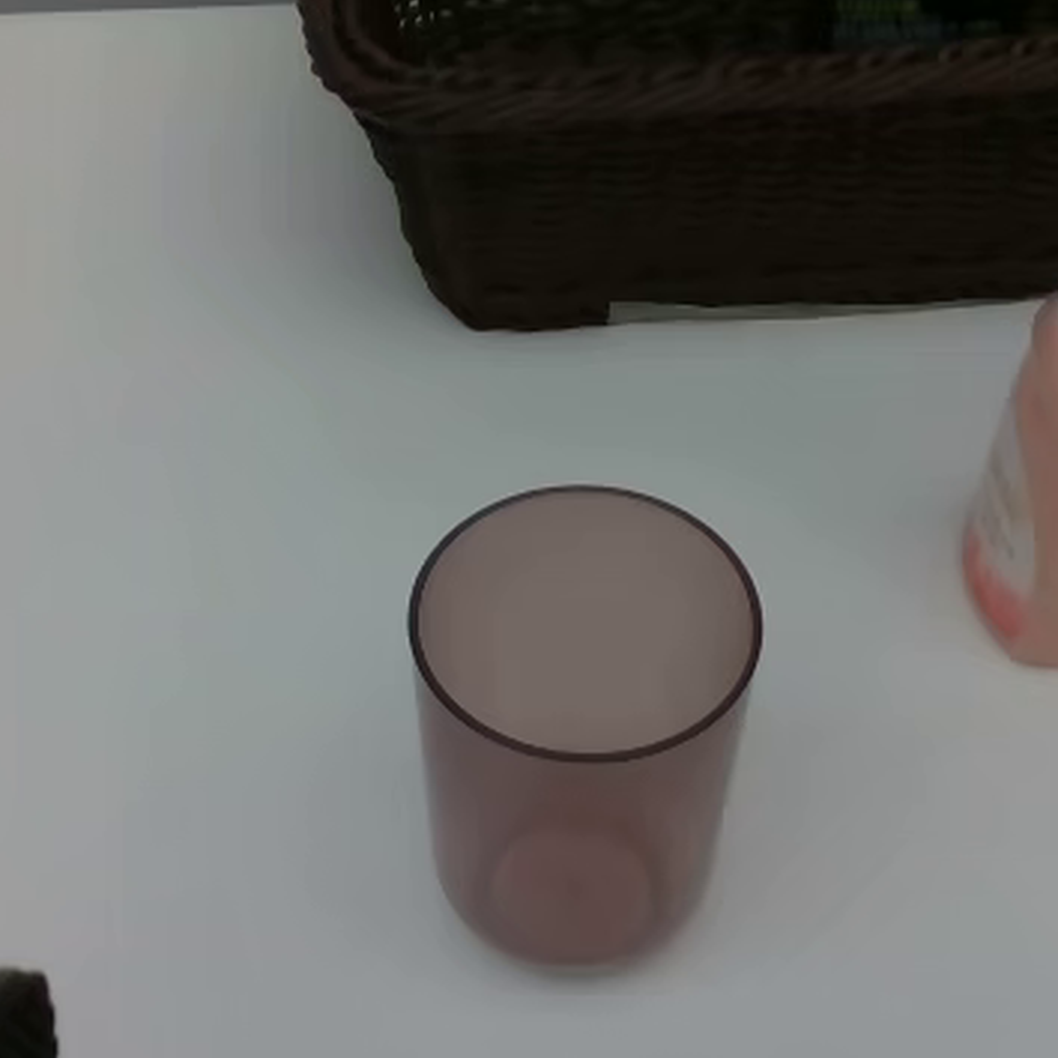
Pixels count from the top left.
For the mauve cup at pixel (x=587, y=626), is its width over 0.03 meters? Answer yes or no.
=> Yes
Give me a length estimate for the mauve cup at pixel (x=587, y=626). Tell me briefly.
=> Somewhere around 0.107 meters.
Could you work out the distance between the mauve cup at pixel (x=587, y=626) and the dark basket at pixel (x=554, y=34)? Tell me briefly.
=> The distance is about 0.315 meters.
Need the farther of the mauve cup at pixel (x=587, y=626) and the dark basket at pixel (x=554, y=34) from the camera. Tell me briefly.
=> The more distant is the dark basket.
